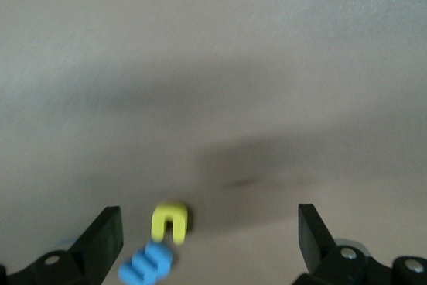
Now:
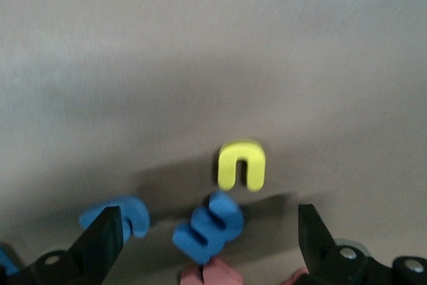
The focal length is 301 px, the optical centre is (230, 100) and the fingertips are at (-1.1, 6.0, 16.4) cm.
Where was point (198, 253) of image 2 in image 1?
out of view
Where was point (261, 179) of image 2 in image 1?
[181, 236]
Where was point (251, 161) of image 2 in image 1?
[174, 223]
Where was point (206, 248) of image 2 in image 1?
[143, 282]
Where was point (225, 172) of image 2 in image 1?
[156, 229]
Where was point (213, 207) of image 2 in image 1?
[147, 252]
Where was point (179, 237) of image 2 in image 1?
[122, 272]
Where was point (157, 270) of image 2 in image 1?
out of view
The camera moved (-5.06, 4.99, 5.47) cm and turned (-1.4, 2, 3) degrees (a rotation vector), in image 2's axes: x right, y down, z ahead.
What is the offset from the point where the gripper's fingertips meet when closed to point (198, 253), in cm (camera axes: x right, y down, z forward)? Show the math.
Same point in image 1: out of view, so can't triangulate
Depth: about 15.8 cm
Right of the camera = (x - centre x) * depth / focal length = (198 - 230) * 15.8 / 301 = -1.7 cm
Down from the camera = (y - centre y) * depth / focal length = (253 - 100) * 15.8 / 301 = 8.0 cm
Offset = (right, down, depth) - fingertips = (-1.7, 8.0, 15.8) - (-1.1, 6.0, 16.4) = (-0.6, 2.0, -0.6) cm
Between the fingers? no
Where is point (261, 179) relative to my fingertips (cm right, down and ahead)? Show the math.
Same point in image 1: (181, 236)
Lens distortion: small
With the camera's turn undone = (181, 236) rotated by (1.4, -2, -3) degrees = (178, 231)
Parallax in x = 178 - 261 = -83 px
Pixels from centre = 178 - 230 = -52 px
Depth = (focal length * move right - pixels from centre * move ahead) / parallax = (301 * (-5.06) - (-52) * 5.47) / (-83) = (-1523.06 - (-284.44)) / (-83) = -1238.62 / (-83) = 14.9 cm
Right of the camera = (x - centre x) * depth / focal length = (261 - 230) * 14.9 / 301 = 1.5 cm
Down from the camera = (y - centre y) * depth / focal length = (179 - 100) * 14.9 / 301 = 3.9 cm
Offset = (right, down, depth) - fingertips = (1.5, 3.9, 14.9) - (-1.1, 6.0, 16.4) = (2.6, -2.1, -1.5) cm
Between the fingers? no
